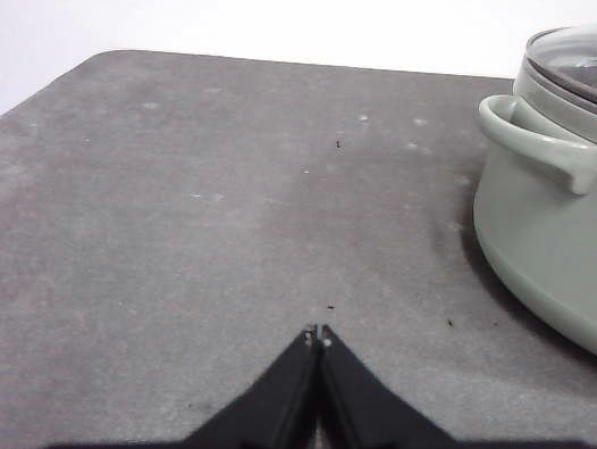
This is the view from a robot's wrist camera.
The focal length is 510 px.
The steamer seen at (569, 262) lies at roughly 10.2 in from the camera.
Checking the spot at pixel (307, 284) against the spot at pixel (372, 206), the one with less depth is the spot at pixel (307, 284).
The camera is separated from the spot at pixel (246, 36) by 29.4 in.
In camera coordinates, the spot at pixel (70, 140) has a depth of 19.6 in.
